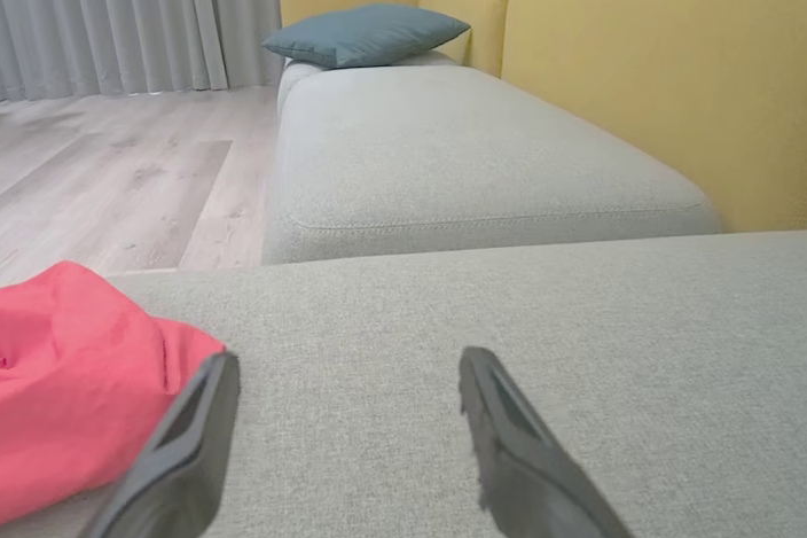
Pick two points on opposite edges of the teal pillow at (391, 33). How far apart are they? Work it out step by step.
Physical size: about 65.4 cm
Edges: (265, 42), (468, 28)
Size in pixels = sqrt((468 - 265)^2 + (42 - 28)^2) = 203 px
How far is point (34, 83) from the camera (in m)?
3.502
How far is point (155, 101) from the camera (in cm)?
326.8
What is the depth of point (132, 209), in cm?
171.0
